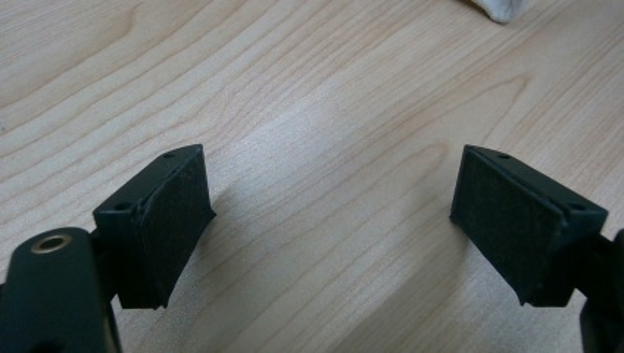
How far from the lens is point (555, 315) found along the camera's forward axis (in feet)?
0.296

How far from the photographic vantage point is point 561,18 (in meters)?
0.140

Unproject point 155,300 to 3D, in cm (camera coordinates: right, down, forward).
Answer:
(-2.9, 2.4, 6.0)

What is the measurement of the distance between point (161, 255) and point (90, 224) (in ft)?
0.184

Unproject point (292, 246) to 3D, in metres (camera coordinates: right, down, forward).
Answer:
(-0.006, 0.022, 0.098)

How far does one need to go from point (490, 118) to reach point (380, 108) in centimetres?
4.1

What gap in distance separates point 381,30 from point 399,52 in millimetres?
14

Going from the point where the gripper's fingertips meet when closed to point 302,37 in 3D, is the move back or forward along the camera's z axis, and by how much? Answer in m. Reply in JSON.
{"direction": "forward", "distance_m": 0.020}

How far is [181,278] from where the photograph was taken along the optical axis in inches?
3.67

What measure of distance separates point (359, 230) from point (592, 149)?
0.296ft

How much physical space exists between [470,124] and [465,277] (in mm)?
56

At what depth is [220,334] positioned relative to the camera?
8.7 centimetres

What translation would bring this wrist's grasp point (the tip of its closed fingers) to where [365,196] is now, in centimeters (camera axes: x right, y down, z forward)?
(0.7, 0.0, -0.8)

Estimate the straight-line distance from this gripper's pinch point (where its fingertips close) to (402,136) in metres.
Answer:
0.031

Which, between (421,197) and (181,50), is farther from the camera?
(181,50)

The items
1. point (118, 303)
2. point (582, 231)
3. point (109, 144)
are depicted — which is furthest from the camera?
point (109, 144)

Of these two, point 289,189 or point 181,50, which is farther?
point 181,50

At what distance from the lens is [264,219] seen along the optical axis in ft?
0.331

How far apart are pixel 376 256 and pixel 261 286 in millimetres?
35

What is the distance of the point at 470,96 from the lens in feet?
0.400

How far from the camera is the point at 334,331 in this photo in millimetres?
88

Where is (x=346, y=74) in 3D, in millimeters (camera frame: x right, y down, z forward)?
(14, -40, 125)

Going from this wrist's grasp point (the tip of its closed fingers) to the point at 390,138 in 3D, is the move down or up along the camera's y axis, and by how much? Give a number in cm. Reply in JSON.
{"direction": "up", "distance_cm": 2.0}

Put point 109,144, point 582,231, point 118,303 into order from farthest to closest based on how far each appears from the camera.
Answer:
point 109,144 → point 118,303 → point 582,231

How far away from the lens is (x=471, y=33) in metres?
0.136

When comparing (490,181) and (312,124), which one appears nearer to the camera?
(490,181)

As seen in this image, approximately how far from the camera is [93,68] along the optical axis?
124 mm
